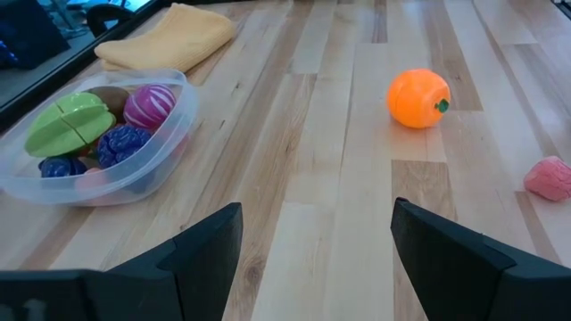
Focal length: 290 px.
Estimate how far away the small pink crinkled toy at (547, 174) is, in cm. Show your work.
Physical span ≈ 3.1 cm
Endpoints: (547, 157), (547, 198)
Apparent span = 198 - 157 = 41 px
Depth = focal length × physical span / apparent span = 290 × 3.1 / 41 = 21.9 cm
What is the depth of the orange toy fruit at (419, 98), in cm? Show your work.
Physical span ≈ 5.5 cm
Endpoints: (394, 82), (443, 114)
Apparent span = √((443 - 394)² + (114 - 82)²) = 59 px
Depth = focal length × physical span / apparent span = 290 × 5.5 / 59 = 27.0 cm
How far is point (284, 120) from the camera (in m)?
0.327
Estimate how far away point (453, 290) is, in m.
0.071
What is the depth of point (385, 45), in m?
0.413
